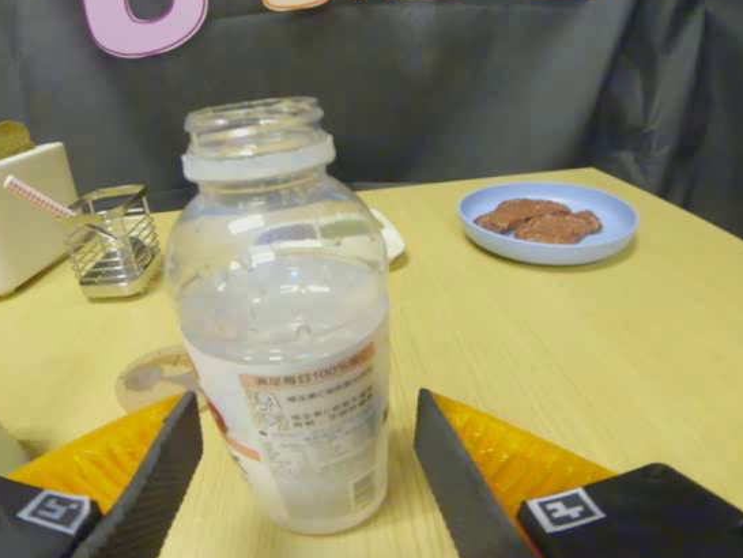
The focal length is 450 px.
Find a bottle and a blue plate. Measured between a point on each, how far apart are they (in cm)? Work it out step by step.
Bottle: pixel (274, 242), depth ≈ 10.6 cm
Blue plate: pixel (581, 199), depth ≈ 43.9 cm
Gap across the image ≈ 30.2 cm
Depth gap = 43.9 - 10.6 = 33.3 cm
Distance = √(gap across the image² + depth gap²) = √(30.2² + 33.3²) = 45.0 cm
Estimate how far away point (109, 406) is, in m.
0.24
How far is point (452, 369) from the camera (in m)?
0.24
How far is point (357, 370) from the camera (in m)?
0.11
